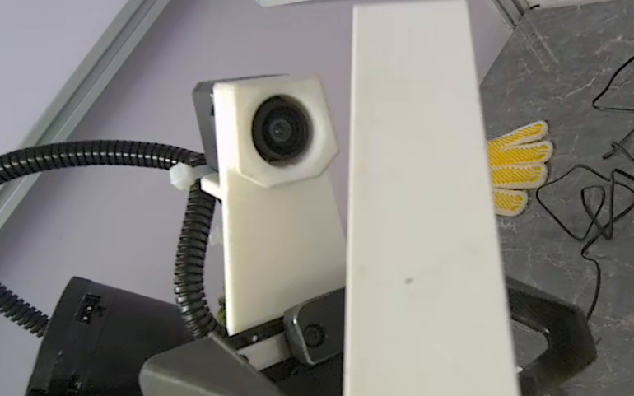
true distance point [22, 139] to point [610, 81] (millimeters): 633
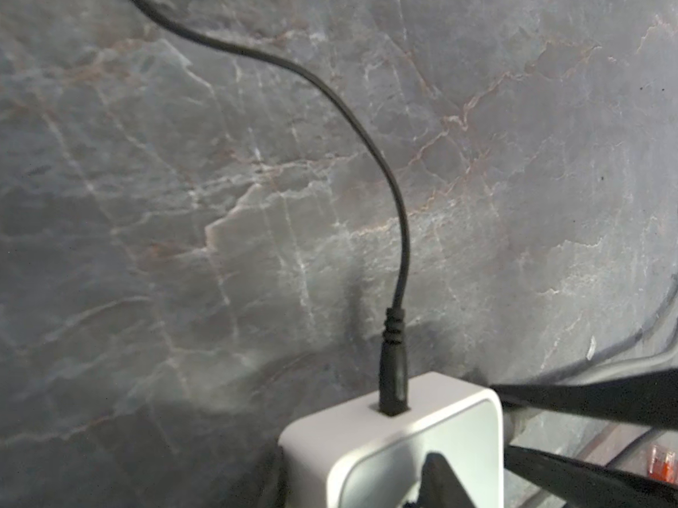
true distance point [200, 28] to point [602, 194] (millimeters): 238
